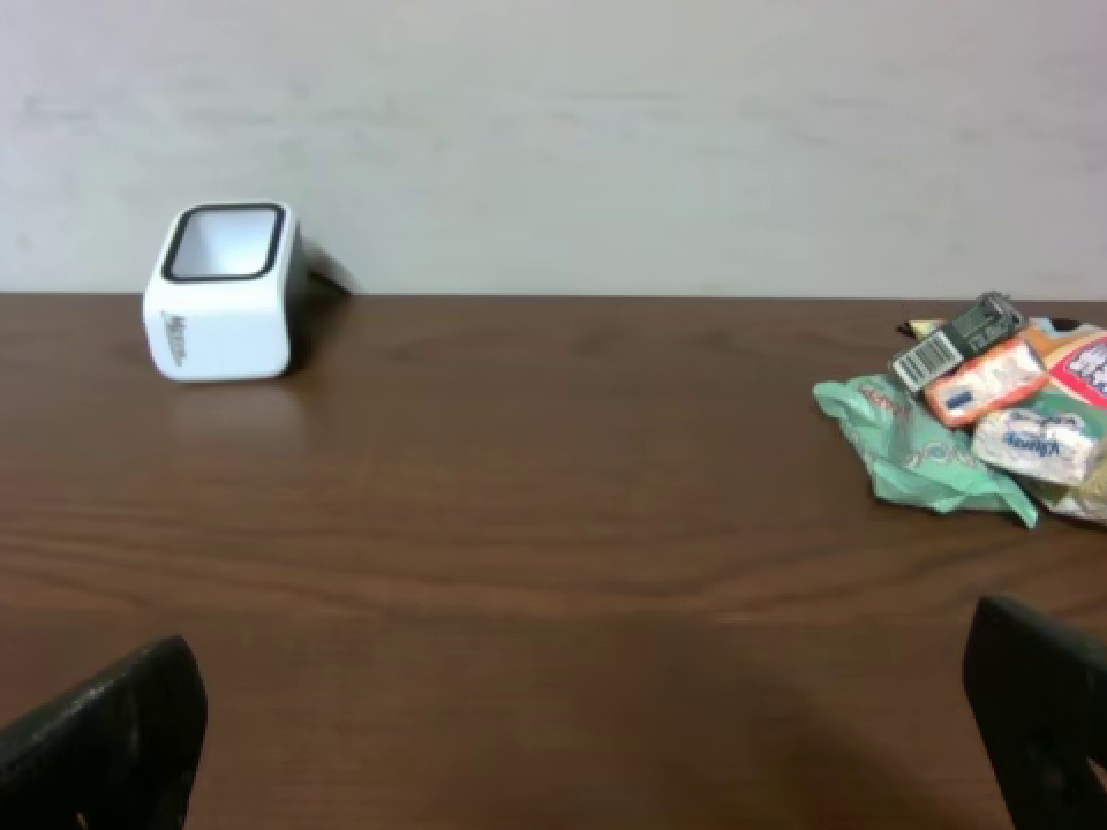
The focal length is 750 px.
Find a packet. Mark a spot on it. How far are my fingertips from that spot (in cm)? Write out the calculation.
Where the fingertips would meet: pixel (561, 686), depth: about 9.5 cm
Packet: pixel (925, 471), depth: about 36.6 cm
Ahead = object depth - fingertip depth = 36.6 - 9.5 = 27.1 cm
Right of the fingertips: about 17.9 cm
Down from the fingertips: about -0.6 cm
Straight-line distance = sqrt(ahead^2 + right^2 + down^2) = sqrt(27.1^2 + 17.9^2 + (-0.6)^2) = 32.5 cm
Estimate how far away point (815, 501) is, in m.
0.388
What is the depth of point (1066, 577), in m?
0.341
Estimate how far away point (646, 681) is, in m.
0.293
